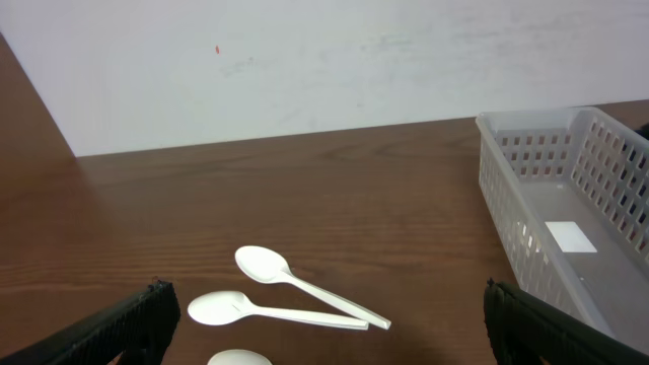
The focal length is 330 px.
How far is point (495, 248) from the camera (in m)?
0.33
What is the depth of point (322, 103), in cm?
59.2
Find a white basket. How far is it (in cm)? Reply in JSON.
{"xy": [564, 163], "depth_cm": 38.2}
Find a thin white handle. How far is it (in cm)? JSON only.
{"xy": [328, 297], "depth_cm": 29.5}
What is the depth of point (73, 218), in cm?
46.6
